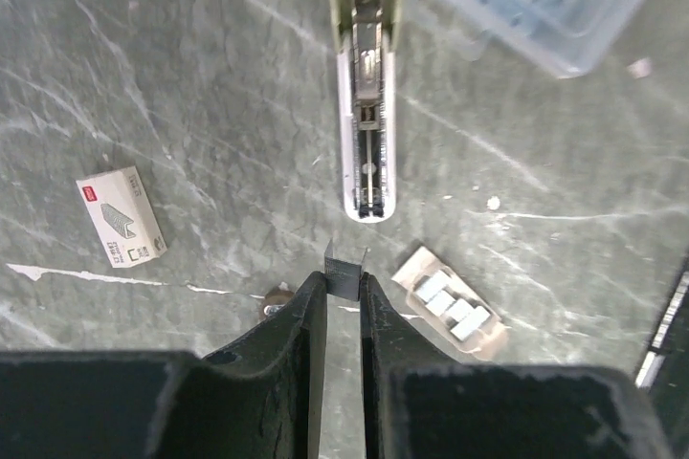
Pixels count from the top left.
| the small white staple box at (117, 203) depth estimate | 228 millimetres. |
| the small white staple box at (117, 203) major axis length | 54 millimetres. |
